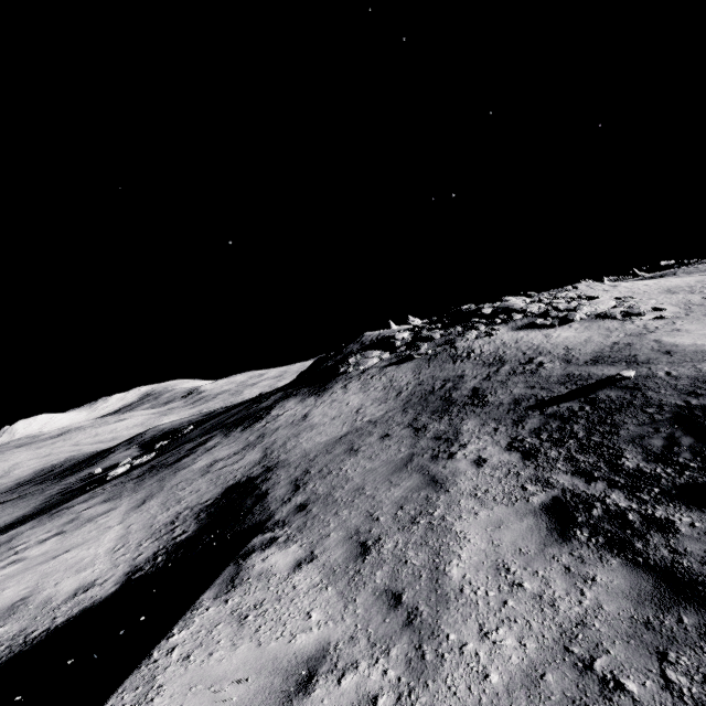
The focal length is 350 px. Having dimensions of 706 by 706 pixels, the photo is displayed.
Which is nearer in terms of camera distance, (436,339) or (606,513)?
(606,513)

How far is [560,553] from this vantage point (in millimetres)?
4539

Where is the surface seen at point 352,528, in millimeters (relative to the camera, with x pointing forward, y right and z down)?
(6531, -10, 3255)

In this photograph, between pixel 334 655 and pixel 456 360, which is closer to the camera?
pixel 334 655

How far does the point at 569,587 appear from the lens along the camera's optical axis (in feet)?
13.1

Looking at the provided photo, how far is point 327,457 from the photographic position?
36.7ft

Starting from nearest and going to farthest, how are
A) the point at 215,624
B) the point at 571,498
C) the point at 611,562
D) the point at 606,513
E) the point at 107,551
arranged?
the point at 611,562 → the point at 215,624 → the point at 606,513 → the point at 571,498 → the point at 107,551

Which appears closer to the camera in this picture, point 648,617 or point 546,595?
point 648,617

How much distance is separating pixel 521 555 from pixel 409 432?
6.49 metres

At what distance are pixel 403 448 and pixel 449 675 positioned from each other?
22.2ft

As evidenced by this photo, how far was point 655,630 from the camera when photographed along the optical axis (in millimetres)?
3252

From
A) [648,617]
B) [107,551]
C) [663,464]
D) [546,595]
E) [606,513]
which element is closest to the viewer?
[648,617]

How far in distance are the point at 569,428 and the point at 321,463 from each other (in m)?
6.73

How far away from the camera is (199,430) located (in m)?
23.0

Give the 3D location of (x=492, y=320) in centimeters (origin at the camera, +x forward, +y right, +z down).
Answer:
(2278, 901, -210)

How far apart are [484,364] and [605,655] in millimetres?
13489

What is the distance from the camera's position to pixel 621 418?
8.05m

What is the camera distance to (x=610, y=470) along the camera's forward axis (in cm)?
625

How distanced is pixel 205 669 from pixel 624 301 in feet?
77.8

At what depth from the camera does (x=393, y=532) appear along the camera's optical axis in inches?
236

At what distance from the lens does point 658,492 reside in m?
5.36

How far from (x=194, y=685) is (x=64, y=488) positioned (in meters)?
28.0

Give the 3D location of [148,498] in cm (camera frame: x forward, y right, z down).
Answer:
(1183, -686, 486)
